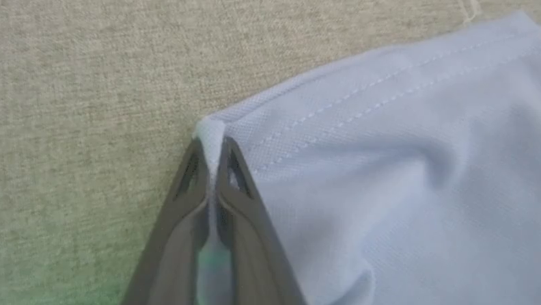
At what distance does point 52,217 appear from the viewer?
0.08 m

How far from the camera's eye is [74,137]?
8.5 centimetres

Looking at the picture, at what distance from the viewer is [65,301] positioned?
7.9 cm

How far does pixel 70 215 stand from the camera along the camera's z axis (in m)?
0.08

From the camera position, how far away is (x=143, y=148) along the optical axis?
0.09m

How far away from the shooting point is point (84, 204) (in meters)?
0.08

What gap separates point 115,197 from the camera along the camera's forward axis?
3.41 inches

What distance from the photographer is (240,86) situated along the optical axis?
105mm

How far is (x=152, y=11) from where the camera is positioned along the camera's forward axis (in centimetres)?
10.2
